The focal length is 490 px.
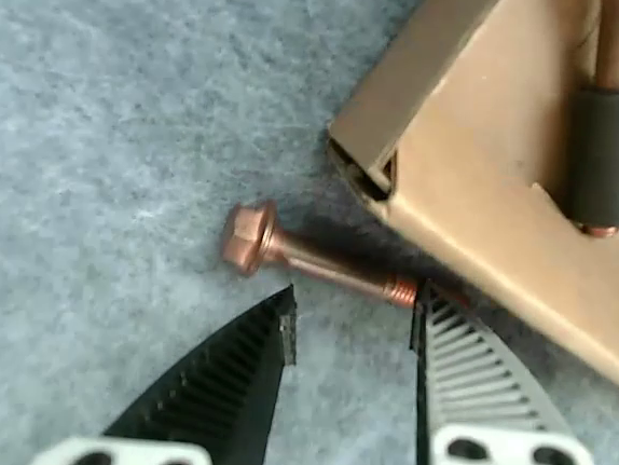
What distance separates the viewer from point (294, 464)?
16.0 centimetres

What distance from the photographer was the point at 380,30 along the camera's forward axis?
0.398 ft

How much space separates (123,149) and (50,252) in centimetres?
3.4

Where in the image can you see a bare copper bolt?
(308, 255)

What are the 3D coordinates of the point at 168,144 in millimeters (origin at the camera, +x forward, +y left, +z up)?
(124, 36, 22)

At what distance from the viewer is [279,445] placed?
0.157 meters

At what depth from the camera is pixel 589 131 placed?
12.1 cm

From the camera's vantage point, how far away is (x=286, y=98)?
0.124 m

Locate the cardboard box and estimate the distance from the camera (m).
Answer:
(458, 134), 0.124 m

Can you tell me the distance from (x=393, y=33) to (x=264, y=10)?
3.2 cm

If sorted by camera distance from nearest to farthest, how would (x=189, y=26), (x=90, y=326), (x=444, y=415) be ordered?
(x=444, y=415) < (x=189, y=26) < (x=90, y=326)

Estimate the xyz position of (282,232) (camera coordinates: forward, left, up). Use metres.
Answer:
(0.131, 0.007, 0.000)

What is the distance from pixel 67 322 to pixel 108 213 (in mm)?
34

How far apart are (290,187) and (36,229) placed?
0.218 feet

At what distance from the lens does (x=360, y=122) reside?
103 millimetres

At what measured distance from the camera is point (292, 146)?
0.419ft

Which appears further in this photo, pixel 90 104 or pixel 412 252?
pixel 412 252

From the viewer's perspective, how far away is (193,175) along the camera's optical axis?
127 millimetres

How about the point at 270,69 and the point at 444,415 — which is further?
the point at 270,69
